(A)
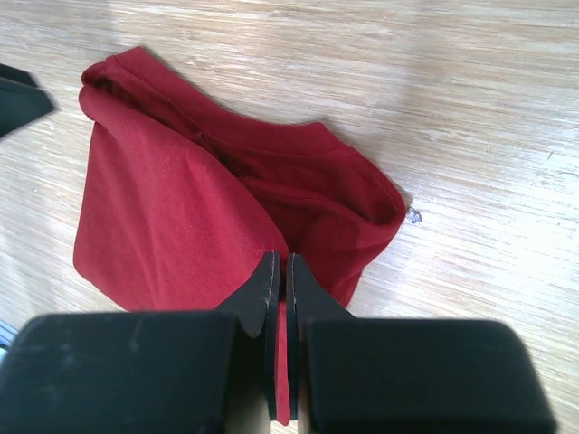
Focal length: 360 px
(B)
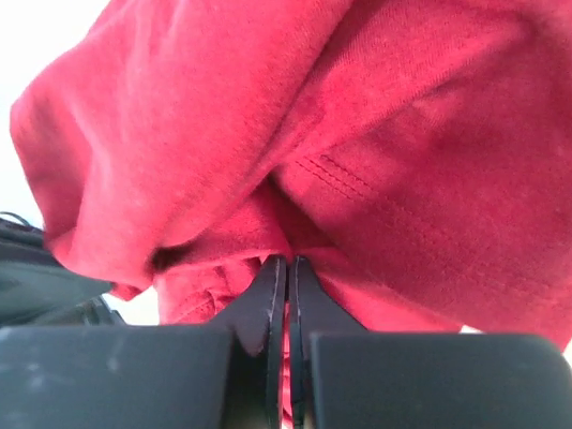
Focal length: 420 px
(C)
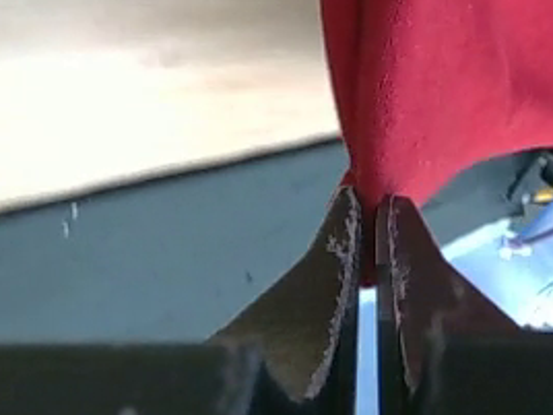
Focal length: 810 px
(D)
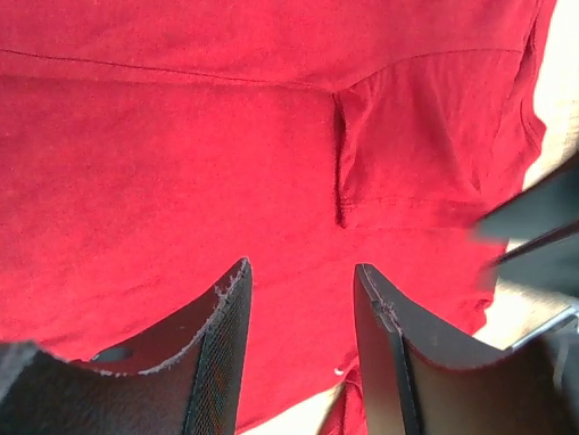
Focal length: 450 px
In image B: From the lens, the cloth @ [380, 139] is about 12.4 centimeters away.
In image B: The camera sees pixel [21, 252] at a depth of 15.2 centimeters.
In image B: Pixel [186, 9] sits 10.1 centimeters from the camera.
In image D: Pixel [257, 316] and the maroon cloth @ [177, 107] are 14.9 centimeters apart.
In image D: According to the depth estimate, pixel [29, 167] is 21.5 centimeters from the camera.
